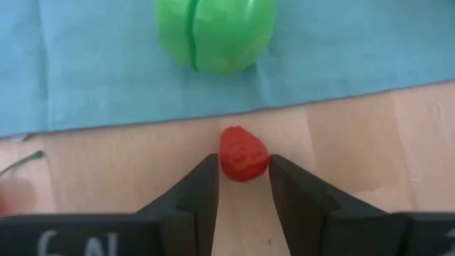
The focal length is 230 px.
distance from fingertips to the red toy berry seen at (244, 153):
0.007 m
